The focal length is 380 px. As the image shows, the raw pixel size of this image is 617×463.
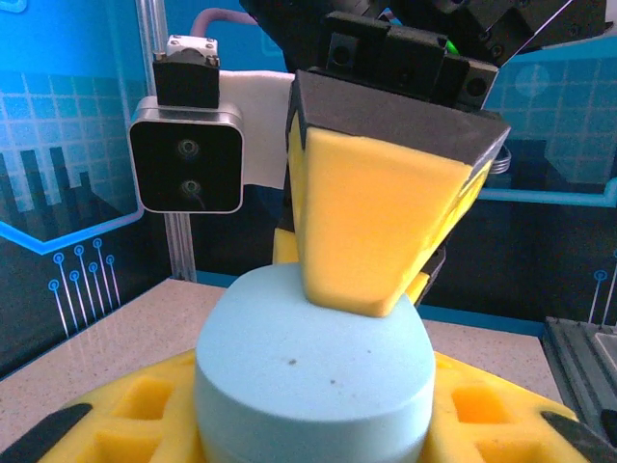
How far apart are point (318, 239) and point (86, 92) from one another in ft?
2.271

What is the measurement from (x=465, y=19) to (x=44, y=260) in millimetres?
642

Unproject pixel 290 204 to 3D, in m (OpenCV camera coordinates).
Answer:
(-0.007, -0.011, 0.156)

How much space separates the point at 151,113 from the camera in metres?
0.136

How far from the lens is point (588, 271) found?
585 mm

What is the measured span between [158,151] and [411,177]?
4.21 inches

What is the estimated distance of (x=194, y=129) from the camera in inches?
5.43

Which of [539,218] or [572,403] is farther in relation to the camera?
[539,218]

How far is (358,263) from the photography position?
0.070 metres

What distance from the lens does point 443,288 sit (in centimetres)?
67.5

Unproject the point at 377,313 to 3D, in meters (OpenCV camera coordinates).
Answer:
(0.013, 0.015, 0.070)

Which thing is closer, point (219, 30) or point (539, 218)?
point (539, 218)

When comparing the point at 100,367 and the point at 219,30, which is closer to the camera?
the point at 100,367

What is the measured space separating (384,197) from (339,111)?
0.072ft

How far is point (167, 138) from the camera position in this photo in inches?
5.46

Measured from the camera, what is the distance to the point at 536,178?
574 millimetres

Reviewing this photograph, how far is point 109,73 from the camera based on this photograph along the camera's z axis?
647 millimetres

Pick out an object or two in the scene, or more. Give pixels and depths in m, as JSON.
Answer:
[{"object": "case", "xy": [312, 370], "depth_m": 0.052}]
